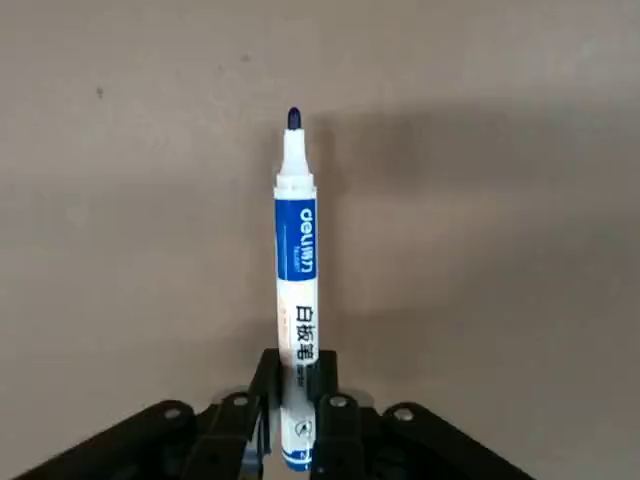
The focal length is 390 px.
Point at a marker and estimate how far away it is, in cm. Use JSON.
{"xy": [294, 192], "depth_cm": 12.2}
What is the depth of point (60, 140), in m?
0.149
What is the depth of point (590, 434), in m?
0.175
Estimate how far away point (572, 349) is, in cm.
16.5
